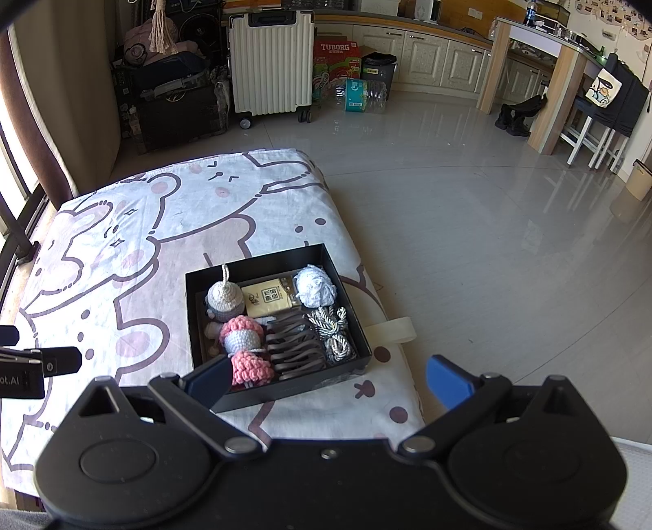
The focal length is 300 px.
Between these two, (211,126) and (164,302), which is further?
(211,126)

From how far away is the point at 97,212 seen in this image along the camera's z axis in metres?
0.562

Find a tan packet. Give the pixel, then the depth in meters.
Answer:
(269, 300), 0.407 meters

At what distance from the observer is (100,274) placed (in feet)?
1.467

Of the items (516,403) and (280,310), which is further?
(280,310)

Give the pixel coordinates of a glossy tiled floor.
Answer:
[489, 204]

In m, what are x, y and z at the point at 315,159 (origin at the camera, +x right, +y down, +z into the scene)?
(-0.060, -0.444, 1.029)

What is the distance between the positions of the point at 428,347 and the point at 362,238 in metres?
0.336

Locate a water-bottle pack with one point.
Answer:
[361,96]

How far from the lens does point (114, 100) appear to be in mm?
903

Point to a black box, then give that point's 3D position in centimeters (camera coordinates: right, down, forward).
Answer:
(192,322), at (-17.7, 4.9, 35.3)

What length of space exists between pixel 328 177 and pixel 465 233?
1.549 ft

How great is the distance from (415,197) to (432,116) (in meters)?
0.883

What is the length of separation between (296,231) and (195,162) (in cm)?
37.1

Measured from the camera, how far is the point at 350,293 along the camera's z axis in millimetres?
466

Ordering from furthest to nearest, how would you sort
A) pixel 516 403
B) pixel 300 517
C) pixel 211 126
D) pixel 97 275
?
pixel 211 126 > pixel 97 275 > pixel 516 403 > pixel 300 517

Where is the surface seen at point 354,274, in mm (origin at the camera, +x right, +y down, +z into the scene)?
(36, -14, 492)

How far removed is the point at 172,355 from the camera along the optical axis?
0.374m

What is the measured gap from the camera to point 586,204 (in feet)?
3.549

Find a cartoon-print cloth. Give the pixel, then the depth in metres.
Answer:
(122, 245), 0.493 metres

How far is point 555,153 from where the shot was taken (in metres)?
1.415

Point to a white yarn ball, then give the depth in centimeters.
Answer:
(316,290), 38.6 centimeters

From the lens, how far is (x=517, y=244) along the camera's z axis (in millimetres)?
829
